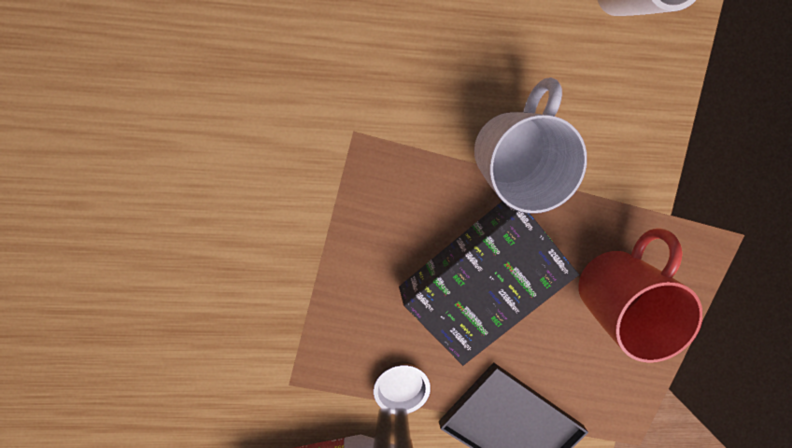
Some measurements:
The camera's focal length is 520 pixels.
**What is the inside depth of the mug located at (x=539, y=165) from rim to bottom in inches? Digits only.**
3

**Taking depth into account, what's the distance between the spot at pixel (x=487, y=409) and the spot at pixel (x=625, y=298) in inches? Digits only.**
8

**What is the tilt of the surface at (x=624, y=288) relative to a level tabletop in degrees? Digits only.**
88

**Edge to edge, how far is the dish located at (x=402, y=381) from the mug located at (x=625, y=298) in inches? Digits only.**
7

